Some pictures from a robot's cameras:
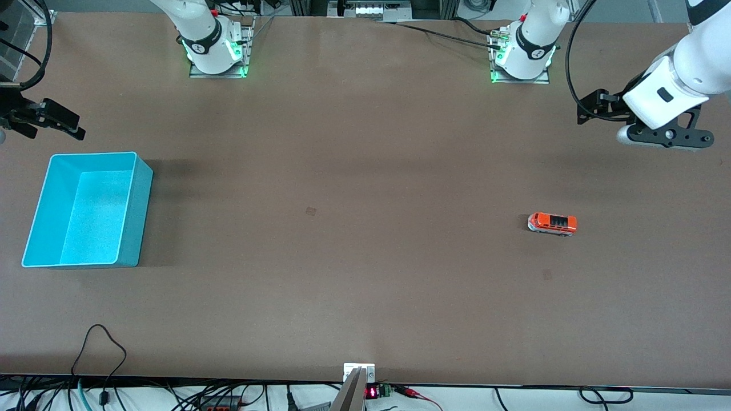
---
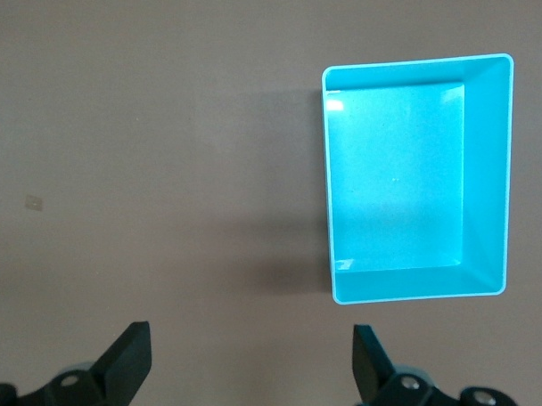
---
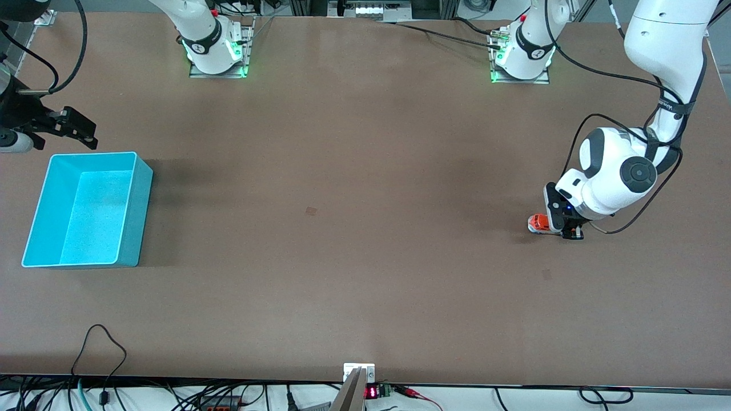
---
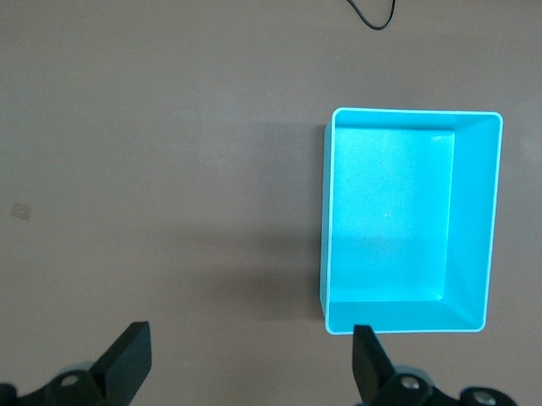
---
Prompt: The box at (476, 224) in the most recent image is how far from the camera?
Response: 52.8 cm.

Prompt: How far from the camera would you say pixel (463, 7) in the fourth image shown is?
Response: About 56.4 cm.

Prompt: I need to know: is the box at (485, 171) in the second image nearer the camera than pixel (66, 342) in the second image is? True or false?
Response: True

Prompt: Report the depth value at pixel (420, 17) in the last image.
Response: Estimated at 56.2 cm.

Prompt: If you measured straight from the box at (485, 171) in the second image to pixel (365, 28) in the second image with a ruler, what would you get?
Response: I'd say 28.1 cm.

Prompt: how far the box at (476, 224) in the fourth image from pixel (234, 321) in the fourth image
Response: Roughly 42.4 cm.

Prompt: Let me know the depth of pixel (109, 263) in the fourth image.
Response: Somewhere near 57.2 cm.

